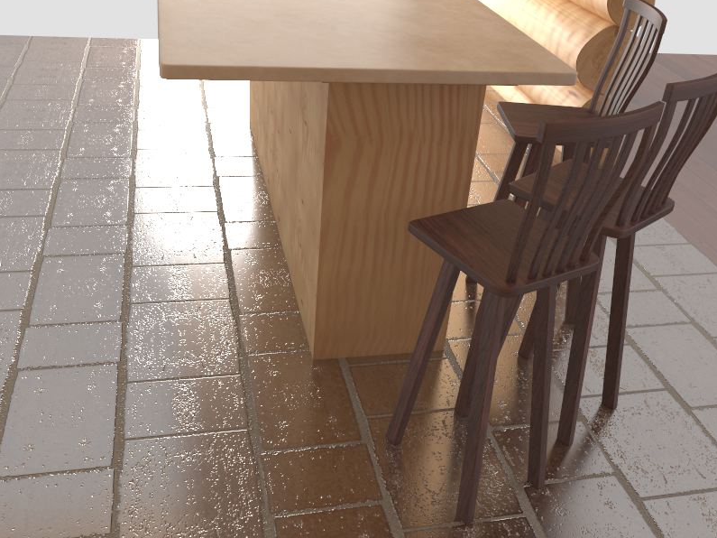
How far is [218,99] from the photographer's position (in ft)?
18.2

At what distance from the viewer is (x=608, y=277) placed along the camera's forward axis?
12.6ft

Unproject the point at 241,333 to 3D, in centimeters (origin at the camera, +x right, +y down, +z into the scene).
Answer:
(-47, 26, 323)

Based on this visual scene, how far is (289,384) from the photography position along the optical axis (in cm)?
298

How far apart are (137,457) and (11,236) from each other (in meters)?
1.64

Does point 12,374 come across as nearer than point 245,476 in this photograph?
No

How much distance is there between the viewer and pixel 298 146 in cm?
324

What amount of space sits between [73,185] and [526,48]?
8.76 feet

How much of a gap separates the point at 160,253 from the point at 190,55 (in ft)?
5.58

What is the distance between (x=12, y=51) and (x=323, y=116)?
4.33 metres

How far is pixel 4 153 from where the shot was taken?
14.8ft

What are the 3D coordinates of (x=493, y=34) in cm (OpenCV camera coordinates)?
(45, -77, 264)

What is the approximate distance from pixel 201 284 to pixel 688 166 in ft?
11.1

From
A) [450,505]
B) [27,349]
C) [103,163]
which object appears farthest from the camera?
[103,163]

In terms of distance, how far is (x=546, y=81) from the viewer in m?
2.33

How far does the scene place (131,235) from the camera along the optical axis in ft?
12.6

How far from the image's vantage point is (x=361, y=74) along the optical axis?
7.22 ft

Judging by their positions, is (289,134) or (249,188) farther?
(249,188)

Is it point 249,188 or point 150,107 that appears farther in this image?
point 150,107

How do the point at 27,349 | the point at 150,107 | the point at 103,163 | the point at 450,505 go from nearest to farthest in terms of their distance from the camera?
the point at 450,505, the point at 27,349, the point at 103,163, the point at 150,107

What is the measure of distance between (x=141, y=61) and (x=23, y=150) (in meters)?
1.80

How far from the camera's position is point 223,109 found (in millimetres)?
5389

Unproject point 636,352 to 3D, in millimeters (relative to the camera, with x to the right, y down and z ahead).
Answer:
(1169, 351, 3320)
